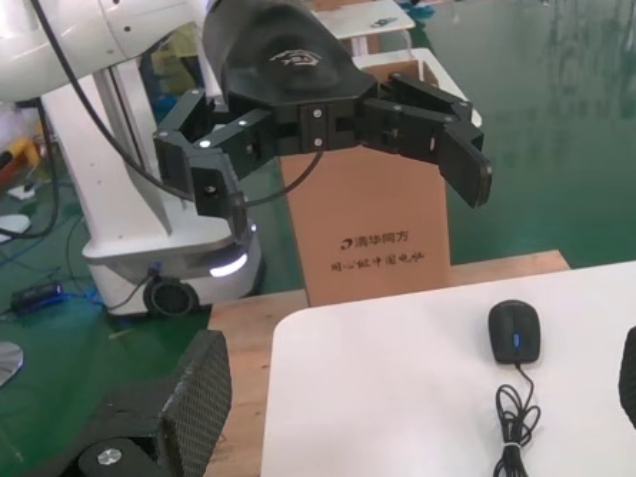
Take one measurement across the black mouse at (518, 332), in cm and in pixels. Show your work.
Actual size: about 5.8 cm
Edge pixels: (489, 332), (539, 332)
Apparent size = 539 - 489 = 50 px
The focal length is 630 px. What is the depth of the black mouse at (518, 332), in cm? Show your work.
Depth = focal length * actual size / apparent size = 630 * 5.8 / 50 = 73.1 cm
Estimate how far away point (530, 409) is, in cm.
64.9
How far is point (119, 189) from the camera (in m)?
1.330
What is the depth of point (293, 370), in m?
0.716
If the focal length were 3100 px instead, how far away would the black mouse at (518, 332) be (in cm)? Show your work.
Depth = focal length * actual size / apparent size = 3100 * 5.8 / 50 = 359.6 cm
